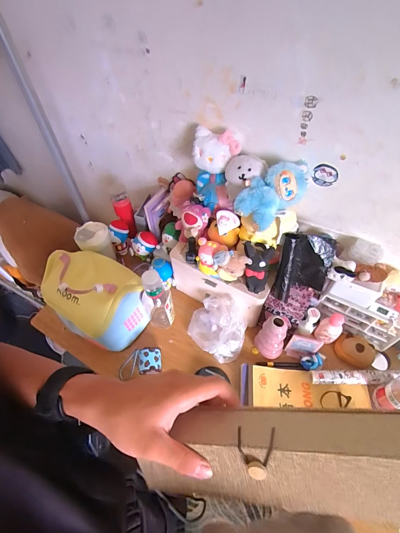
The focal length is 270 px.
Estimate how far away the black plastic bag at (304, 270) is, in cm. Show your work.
Opposite edges: (285, 234), (285, 303)
Actual size ≈ 14.7 cm
Size in the image = 303 - 234 = 69 px
Depth = focal length × actual size / size in the image = 270 × 14.7 / 69 = 57.5 cm
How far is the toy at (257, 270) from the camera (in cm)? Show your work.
Opposite edges: (262, 243), (248, 291)
Actual size ≈ 10.7 cm
Size in the image = √((262 - 248)² + (291 - 243)²) = 50 px
Depth = focal length × actual size / size in the image = 270 × 10.7 / 50 = 57.8 cm
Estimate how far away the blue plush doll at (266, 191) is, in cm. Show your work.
Opposite edges: (240, 215), (303, 161)
Actual size ≈ 16.2 cm
Size in the image = √((303 - 240)² + (215 - 161)²) = 83 px
Depth = focal length × actual size / size in the image = 270 × 16.2 / 83 = 52.7 cm
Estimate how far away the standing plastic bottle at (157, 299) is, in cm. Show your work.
Opposite edges: (152, 269), (165, 328)
Actual size ≈ 14.9 cm
Size in the image = √((165 - 152)² + (328 - 269)²) = 60 px
Depth = focal length × actual size / size in the image = 270 × 14.9 / 60 = 67.0 cm
